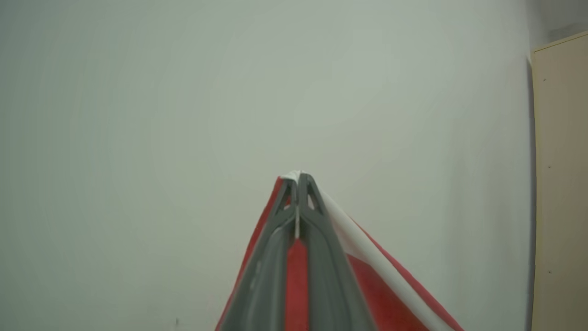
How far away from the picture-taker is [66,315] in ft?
0.718

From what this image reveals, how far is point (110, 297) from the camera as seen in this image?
9.50 inches

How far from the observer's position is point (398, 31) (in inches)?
22.29

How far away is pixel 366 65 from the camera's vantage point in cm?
54.1
